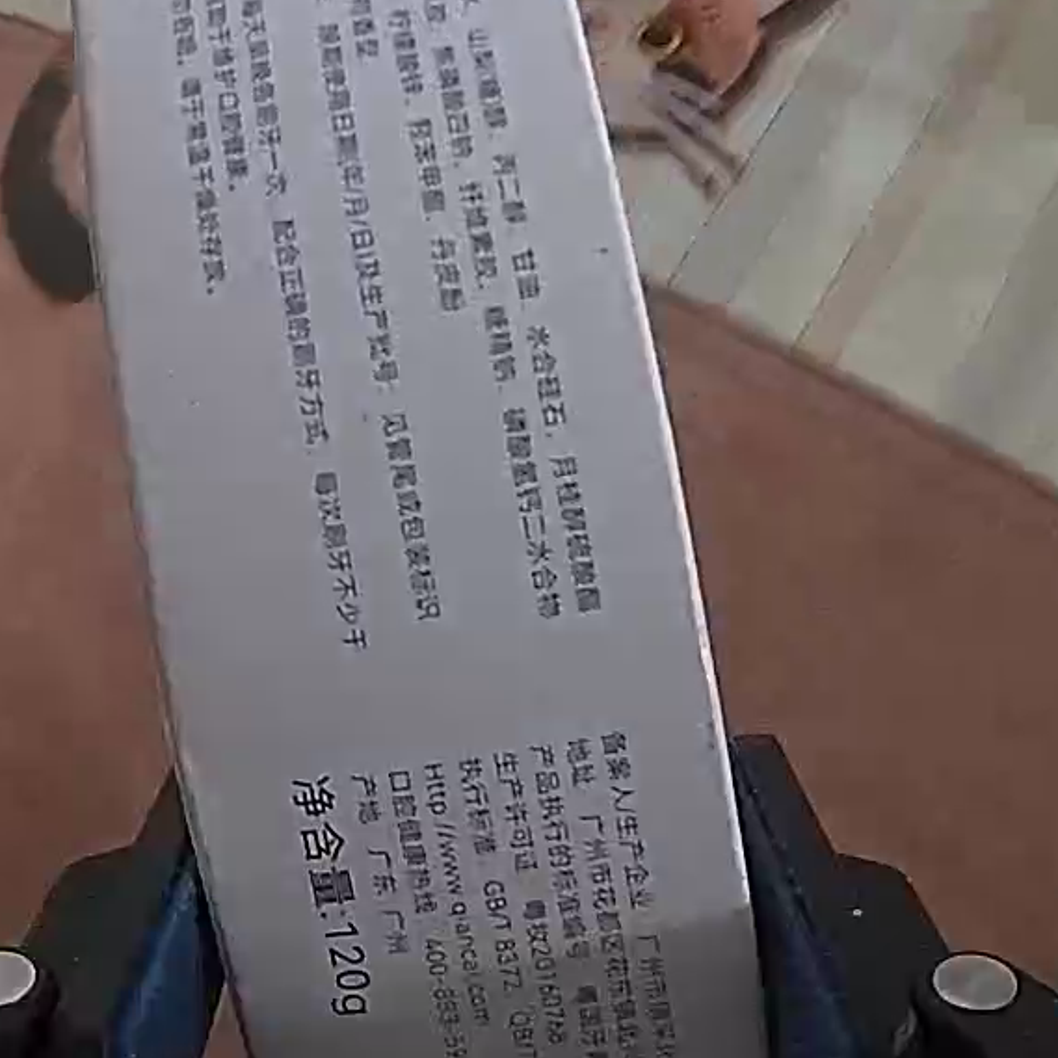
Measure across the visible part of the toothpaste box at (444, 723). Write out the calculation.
True size: about 4.5 cm
Edge pixels: (178, 778), (715, 668)
Size in pixels = sqrt((715 - 178)^2 + (778 - 668)^2) = 548 px
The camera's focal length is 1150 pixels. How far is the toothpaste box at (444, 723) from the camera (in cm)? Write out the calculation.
Distance from the camera = focal length * true size / size in pixels = 1150 * 4.5 / 548 = 9.4 cm
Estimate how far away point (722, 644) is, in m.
0.275
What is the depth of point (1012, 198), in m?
0.290
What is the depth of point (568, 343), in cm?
9.2
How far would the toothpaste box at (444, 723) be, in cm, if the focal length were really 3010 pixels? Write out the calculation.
Distance from the camera = focal length * true size / size in pixels = 3010 * 4.5 / 548 = 24.7 cm
